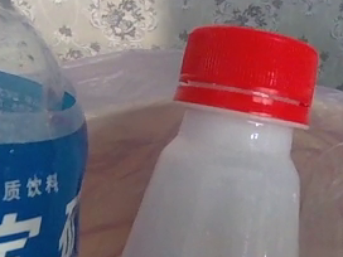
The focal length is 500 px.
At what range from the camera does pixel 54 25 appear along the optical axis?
484 mm

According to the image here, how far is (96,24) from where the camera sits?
480mm

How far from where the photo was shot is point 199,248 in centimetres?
10.5

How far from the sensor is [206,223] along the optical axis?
0.10 meters

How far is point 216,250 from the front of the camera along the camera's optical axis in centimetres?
10.3

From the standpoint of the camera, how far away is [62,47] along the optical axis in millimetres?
506

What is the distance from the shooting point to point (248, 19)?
468 millimetres

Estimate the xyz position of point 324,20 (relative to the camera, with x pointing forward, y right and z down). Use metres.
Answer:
(0.463, 0.147, -0.103)

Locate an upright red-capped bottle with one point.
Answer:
[229, 190]

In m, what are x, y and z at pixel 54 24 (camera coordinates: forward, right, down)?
(0.483, -0.111, -0.100)

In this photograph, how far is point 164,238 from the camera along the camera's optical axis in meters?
0.11
